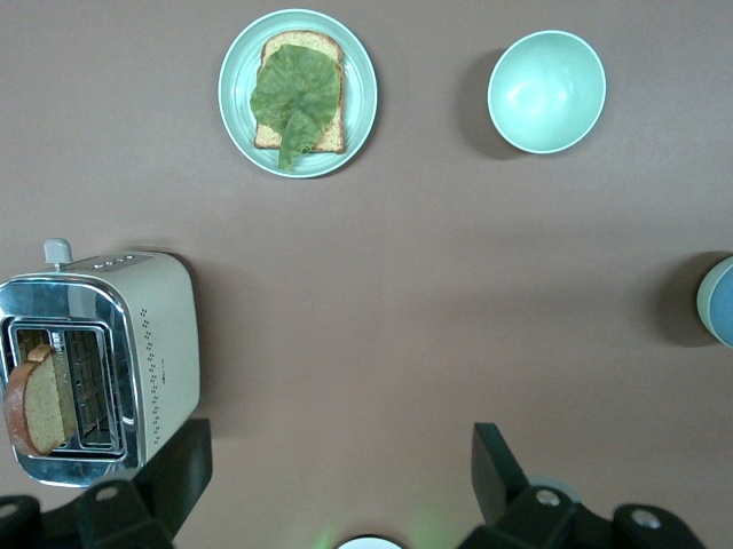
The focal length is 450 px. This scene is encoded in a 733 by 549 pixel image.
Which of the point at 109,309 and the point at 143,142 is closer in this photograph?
the point at 109,309

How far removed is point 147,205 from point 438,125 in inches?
16.12

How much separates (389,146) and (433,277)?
185 millimetres

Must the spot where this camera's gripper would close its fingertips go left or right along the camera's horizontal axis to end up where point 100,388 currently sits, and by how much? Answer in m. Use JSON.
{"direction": "left", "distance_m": 0.295}

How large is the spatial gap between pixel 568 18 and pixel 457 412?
0.55m

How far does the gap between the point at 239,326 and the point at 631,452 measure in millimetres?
613

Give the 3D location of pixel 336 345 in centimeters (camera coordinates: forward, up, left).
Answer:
(64.4, -9.6, 4.9)

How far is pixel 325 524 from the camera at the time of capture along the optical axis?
709 millimetres

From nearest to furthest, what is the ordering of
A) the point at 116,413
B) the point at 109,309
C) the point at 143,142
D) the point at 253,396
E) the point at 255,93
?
the point at 109,309 < the point at 116,413 < the point at 255,93 < the point at 143,142 < the point at 253,396

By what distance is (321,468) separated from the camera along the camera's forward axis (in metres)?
0.69

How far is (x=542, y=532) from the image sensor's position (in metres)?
0.09

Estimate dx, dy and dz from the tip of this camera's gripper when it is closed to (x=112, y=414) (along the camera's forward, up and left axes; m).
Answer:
(0.326, -0.088, 0.276)

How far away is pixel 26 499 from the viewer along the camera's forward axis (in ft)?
0.34

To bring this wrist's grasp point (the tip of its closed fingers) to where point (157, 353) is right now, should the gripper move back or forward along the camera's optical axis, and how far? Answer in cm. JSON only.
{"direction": "forward", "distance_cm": 35.2}

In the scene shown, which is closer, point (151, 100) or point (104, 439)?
point (104, 439)

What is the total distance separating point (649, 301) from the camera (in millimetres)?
612

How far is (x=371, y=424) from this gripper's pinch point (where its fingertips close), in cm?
52.8

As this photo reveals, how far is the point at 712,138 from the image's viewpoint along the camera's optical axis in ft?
1.85

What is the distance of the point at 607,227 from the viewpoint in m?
0.59

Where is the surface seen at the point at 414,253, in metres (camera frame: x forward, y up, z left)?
(0.611, 0.036, -0.060)

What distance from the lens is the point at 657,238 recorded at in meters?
0.59

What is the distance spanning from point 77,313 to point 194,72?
0.33 metres

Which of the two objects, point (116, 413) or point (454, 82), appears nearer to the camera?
point (116, 413)

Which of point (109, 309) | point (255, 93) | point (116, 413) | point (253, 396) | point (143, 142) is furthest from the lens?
point (253, 396)

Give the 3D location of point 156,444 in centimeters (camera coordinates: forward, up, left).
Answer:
(52.1, -19.5, 25.3)

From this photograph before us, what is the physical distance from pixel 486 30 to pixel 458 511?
0.69 meters

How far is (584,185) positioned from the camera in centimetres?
58.4
